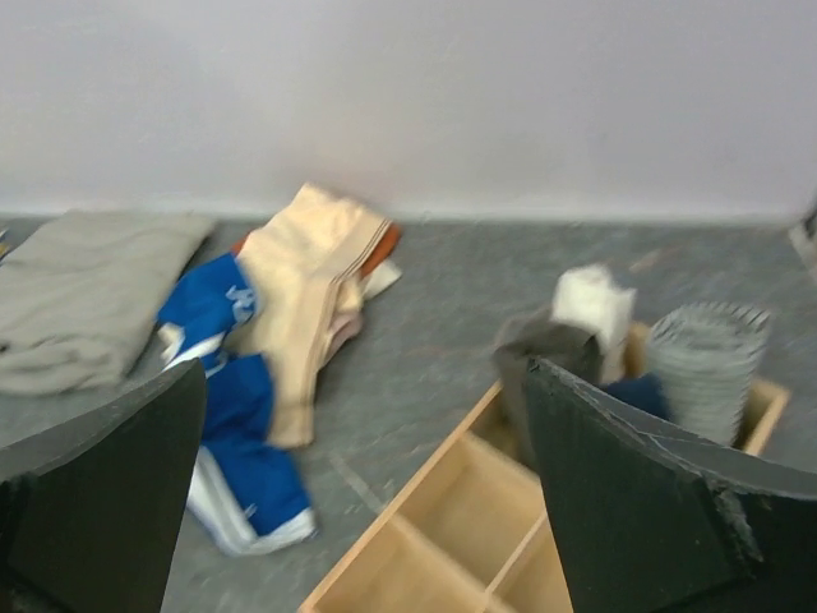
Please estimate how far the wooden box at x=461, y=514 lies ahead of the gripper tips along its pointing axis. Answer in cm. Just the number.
5.4

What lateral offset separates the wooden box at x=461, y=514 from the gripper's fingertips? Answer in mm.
right 67

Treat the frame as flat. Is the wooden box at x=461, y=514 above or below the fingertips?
below

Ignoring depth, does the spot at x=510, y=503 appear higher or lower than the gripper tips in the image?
lower

